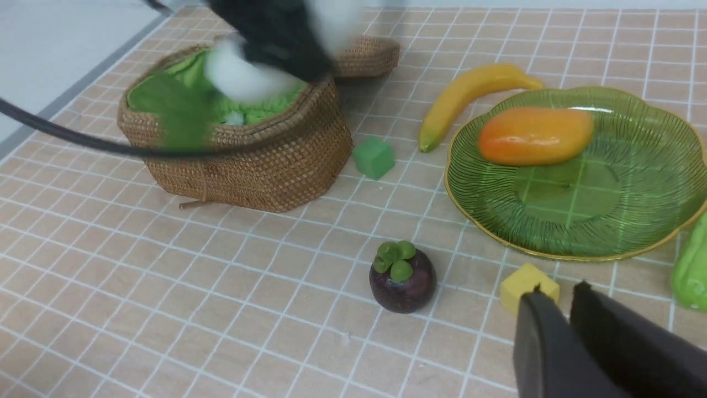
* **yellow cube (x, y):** column 527, row 281
